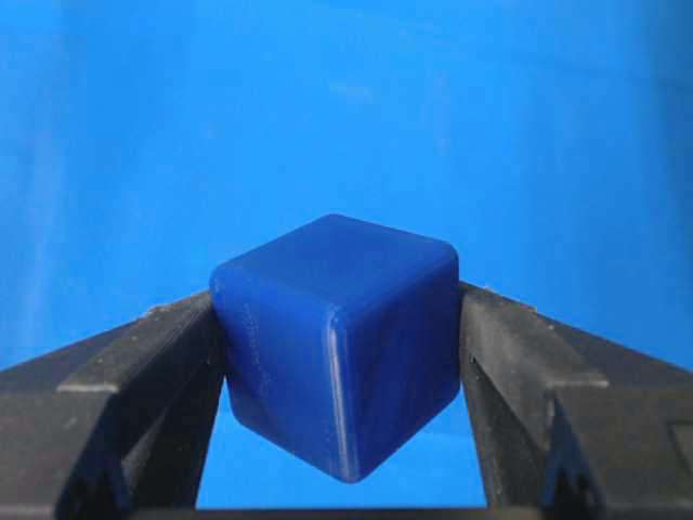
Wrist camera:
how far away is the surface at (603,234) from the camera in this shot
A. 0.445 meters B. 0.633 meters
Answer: A.
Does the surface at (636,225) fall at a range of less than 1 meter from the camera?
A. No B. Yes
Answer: B.
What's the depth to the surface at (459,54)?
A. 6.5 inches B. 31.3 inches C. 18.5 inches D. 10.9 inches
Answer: C.
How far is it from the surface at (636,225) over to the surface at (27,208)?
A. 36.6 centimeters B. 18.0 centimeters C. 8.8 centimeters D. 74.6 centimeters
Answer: A.
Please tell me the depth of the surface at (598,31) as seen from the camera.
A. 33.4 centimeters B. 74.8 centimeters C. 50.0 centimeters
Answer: C.
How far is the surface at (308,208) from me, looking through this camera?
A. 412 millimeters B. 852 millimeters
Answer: A.
